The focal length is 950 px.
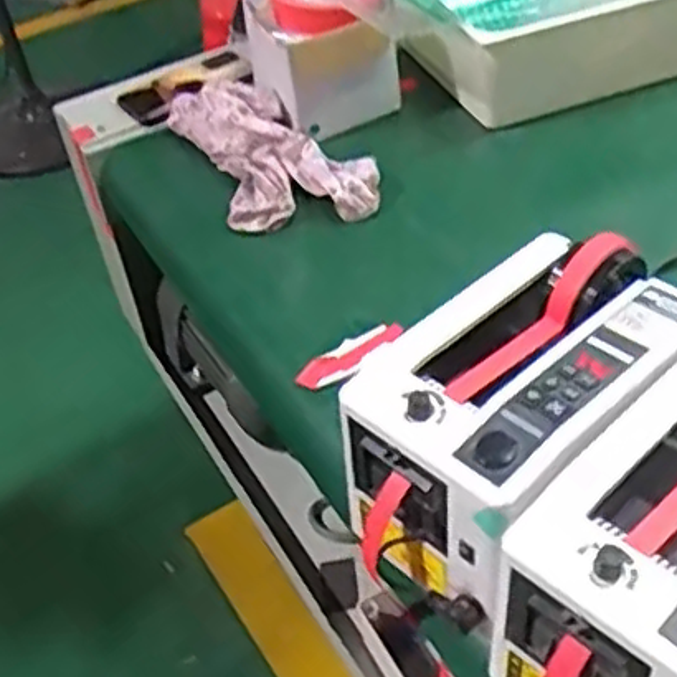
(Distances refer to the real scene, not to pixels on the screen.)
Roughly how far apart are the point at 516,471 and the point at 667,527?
8.3 cm

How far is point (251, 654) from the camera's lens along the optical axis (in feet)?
4.601

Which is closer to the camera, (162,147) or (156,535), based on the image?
(162,147)

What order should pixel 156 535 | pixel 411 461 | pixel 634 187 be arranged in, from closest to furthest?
pixel 411 461
pixel 634 187
pixel 156 535

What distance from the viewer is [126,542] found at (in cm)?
160.5

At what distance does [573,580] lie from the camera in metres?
0.470

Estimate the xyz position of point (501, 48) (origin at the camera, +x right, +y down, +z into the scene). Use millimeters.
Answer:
(164, -292, 963)

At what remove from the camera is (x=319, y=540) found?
3.476 ft

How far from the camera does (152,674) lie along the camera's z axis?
4.558 ft

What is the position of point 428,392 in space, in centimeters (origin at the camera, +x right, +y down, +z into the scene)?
(5.3, 3.1, 55.7)

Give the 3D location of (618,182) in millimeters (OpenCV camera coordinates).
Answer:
(271, -151, 924)

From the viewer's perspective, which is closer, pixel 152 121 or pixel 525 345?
pixel 525 345

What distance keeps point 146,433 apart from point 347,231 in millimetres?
791

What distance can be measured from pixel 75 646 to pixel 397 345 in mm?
1031

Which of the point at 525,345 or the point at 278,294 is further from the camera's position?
the point at 278,294

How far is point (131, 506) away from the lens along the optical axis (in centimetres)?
159.6

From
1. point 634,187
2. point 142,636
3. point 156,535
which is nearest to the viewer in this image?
point 634,187

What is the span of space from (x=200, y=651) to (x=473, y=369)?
3.168ft

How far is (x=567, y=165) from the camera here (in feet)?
3.134

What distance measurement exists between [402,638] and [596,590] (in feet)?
1.661

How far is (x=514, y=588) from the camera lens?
500 mm

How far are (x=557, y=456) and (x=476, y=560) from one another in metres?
0.081

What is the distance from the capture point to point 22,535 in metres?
1.555
